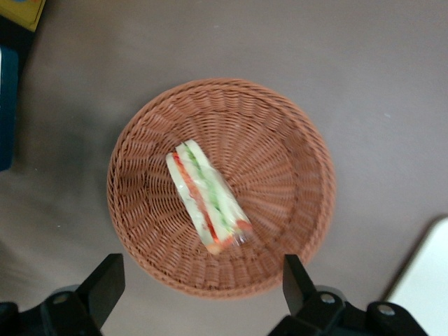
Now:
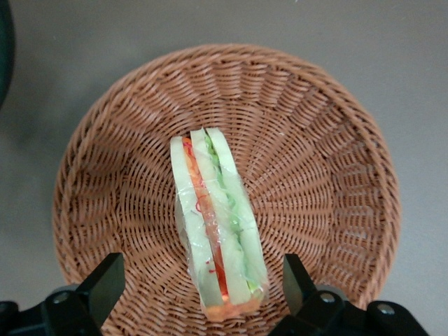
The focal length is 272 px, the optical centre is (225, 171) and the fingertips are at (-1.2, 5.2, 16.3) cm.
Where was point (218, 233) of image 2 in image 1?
[205, 207]
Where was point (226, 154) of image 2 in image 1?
[201, 156]
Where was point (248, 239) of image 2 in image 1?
[222, 205]
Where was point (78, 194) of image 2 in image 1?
[121, 193]
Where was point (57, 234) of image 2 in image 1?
[114, 219]
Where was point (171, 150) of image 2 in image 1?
[167, 162]
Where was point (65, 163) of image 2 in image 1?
[110, 176]
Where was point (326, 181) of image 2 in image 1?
[290, 167]
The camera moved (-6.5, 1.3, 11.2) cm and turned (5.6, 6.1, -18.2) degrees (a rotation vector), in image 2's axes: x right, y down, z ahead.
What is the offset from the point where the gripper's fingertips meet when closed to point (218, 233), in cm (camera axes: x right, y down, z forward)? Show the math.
Match in image 1: (205, 207)
Lens distortion: small
With the camera's turn undone = (205, 207) rotated by (-5.6, -6.1, 18.2) degrees = (160, 222)
Shift in x = 160 − 218 = -58 px
Pixels from centre = 160 − 225 = -65 px
Depth = (focal length × move right − pixels from centre × move ahead) / shift = (272 × (-6.5) − (-65) × 11.2) / (-58) = (-1768 − (-728)) / (-58) = -1040 / (-58) = 17.9 cm
Right of the camera = (x − centre x) × depth / focal length = (218 − 225) × 17.9 / 272 = -0.5 cm
Down from the camera = (y − centre y) × depth / focal length = (233 − 171) × 17.9 / 272 = 4.1 cm
Offset = (right, down, depth) − fingertips = (-0.5, 4.1, 17.9) − (-1.2, 5.2, 16.3) = (0.7, -1.1, 1.6) cm
Would closing now pinch that exact spot? no
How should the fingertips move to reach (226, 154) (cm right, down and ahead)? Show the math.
Match in image 1: (201, 156)
Lens distortion: small
With the camera's turn undone = (201, 156) rotated by (-5.6, -6.1, 18.2) degrees = (174, 171)
Shift in x = 174 − 226 = -52 px
Pixels from centre = 174 − 225 = -51 px
Depth = (focal length × move right − pixels from centre × move ahead) / shift = (272 × (-6.5) − (-51) × 11.2) / (-52) = (-1768 − (-571.2)) / (-52) = -1196.8 / (-52) = 23.0 cm
Right of the camera = (x − centre x) × depth / focal length = (226 − 225) × 23.0 / 272 = 0.1 cm
Down from the camera = (y − centre y) × depth / focal length = (154 − 171) × 23.0 / 272 = -1.4 cm
Offset = (right, down, depth) − fingertips = (0.1, -1.4, 23.0) − (-1.2, 5.2, 16.3) = (1.3, -6.6, 6.7) cm
Would closing now pinch that exact spot? no
